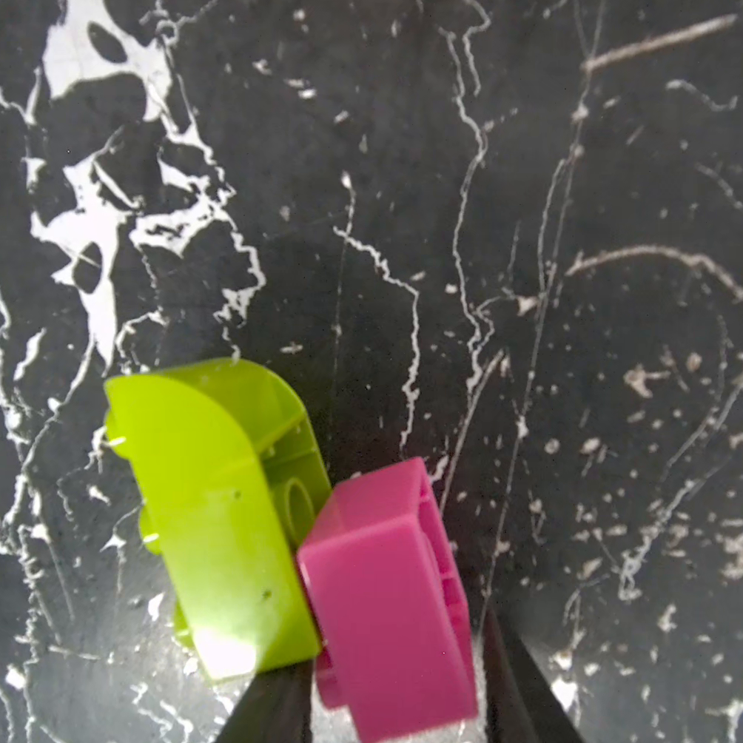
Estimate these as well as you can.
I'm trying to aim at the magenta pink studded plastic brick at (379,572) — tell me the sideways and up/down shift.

left by 0.4 cm, up by 3.2 cm

